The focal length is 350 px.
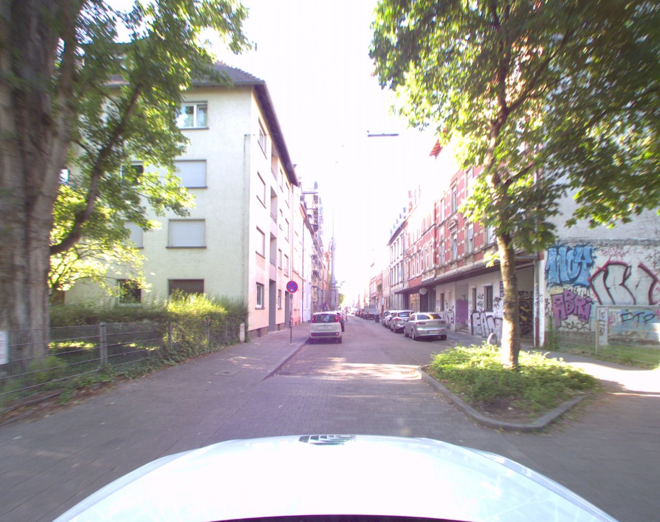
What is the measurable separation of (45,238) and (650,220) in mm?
18796

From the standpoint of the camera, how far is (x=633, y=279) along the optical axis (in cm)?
1345

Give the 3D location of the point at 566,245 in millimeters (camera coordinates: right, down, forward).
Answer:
(8964, -514, 13681)

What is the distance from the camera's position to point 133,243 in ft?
39.1

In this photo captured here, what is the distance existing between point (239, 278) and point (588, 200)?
13.0 m

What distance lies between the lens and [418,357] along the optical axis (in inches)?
451

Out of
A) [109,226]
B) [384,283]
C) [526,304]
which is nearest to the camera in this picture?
[109,226]

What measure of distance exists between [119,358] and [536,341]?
1427cm

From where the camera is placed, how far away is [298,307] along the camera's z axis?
34883mm

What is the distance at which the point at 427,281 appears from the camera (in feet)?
103

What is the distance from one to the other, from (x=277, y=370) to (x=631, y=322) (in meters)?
12.8

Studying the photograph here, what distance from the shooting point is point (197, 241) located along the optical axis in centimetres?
1634

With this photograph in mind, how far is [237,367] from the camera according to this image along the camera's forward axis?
8.66 m

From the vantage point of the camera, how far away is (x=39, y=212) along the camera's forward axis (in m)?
5.89

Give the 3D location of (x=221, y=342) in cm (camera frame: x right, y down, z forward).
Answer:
(-402, 295, 1250)

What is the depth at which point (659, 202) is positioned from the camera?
8.39 metres

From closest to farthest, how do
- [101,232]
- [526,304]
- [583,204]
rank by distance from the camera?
[583,204], [101,232], [526,304]

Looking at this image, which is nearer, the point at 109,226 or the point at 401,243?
the point at 109,226

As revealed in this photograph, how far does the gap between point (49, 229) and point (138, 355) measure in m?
3.20

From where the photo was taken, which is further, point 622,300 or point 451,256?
point 451,256

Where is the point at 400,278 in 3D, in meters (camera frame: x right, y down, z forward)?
(9.29, 2.43, 47.02)

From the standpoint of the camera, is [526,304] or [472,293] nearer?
[526,304]

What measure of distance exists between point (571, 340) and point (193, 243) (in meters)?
16.3
